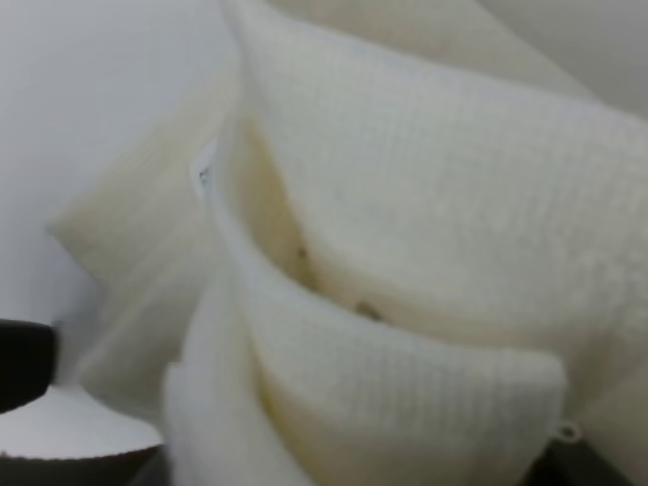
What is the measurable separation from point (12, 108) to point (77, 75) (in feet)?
0.094

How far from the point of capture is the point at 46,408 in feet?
0.810

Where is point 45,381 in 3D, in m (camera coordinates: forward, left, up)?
(0.241, 0.082, -0.041)

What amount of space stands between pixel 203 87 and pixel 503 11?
7.8 cm

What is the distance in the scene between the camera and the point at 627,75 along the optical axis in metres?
0.154

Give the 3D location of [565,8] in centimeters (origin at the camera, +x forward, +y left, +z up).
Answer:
(15.9, -4.8, 4.6)

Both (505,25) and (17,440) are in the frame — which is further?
(17,440)

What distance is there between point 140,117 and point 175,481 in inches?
5.35

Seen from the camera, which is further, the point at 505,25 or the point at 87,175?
the point at 87,175

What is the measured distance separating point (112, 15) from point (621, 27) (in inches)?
5.18

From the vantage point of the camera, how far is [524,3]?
0.535 feet

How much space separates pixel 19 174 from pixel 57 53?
0.127 feet

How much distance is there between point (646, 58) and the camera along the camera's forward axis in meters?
0.152

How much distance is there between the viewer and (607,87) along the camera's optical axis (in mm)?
156

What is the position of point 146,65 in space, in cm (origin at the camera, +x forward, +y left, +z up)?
(21.3, 4.6, 4.6)

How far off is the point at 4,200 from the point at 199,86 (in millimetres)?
84

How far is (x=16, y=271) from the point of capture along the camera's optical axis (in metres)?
0.249

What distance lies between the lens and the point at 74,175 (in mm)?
232

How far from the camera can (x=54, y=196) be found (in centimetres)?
23.7

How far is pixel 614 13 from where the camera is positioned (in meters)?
0.155
